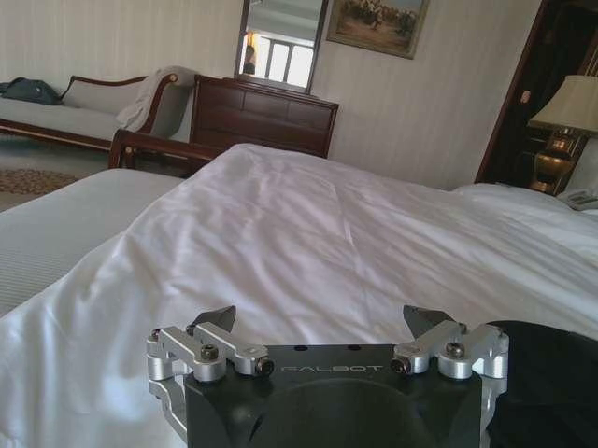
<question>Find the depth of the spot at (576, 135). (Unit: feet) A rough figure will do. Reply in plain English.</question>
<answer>The spot at (576, 135) has a depth from the camera of 8 ft.</answer>
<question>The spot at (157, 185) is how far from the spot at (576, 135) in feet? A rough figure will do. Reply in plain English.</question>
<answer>In the real scene, the spot at (576, 135) and the spot at (157, 185) are separated by 8 ft, point to point.</answer>
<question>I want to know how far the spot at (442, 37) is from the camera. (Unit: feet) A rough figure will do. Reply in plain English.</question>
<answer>The depth of the spot at (442, 37) is 11 ft.</answer>
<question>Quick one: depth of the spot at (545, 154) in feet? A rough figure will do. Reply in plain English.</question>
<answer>The range from the camera to the spot at (545, 154) is 8 ft.</answer>
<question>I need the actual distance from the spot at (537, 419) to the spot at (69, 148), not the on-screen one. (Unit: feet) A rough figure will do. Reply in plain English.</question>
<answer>distance from the spot at (537, 419) to the spot at (69, 148) is roughly 12 ft</answer>
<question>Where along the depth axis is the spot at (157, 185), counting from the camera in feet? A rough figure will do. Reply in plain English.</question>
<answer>The depth of the spot at (157, 185) is 5 ft.</answer>
